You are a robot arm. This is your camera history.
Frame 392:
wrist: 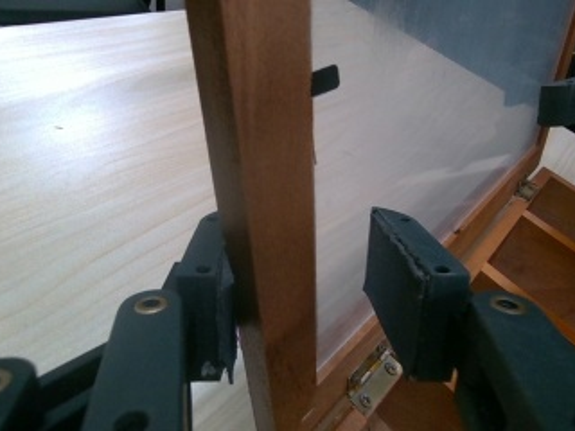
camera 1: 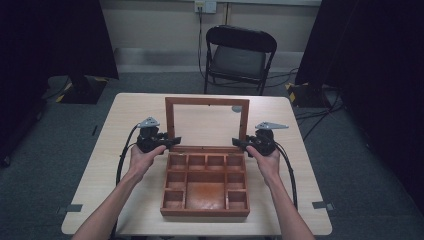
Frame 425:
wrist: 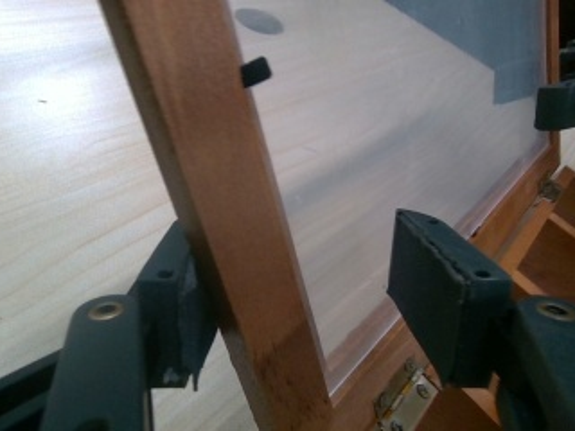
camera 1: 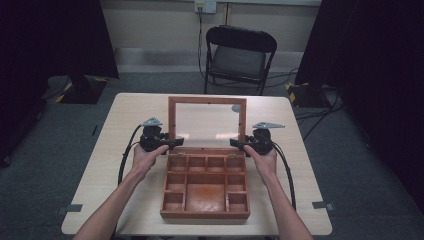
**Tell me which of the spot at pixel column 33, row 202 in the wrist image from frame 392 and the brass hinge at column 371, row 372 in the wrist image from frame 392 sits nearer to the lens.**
the brass hinge at column 371, row 372 in the wrist image from frame 392

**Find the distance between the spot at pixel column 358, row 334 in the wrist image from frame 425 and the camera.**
10.6 centimetres

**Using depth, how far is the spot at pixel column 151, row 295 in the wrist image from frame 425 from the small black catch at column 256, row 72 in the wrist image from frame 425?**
4.2 centimetres

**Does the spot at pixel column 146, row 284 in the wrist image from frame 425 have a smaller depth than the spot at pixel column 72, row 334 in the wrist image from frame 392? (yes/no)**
yes

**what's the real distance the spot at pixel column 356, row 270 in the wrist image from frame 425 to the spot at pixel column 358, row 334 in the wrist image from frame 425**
1.7 centimetres

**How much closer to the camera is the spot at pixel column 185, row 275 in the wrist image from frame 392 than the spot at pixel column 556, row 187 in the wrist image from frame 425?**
15.9 centimetres

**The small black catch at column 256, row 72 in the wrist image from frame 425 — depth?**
6.3 centimetres

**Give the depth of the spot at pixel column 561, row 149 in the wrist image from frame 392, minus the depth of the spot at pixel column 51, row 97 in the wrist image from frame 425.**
20.1 centimetres

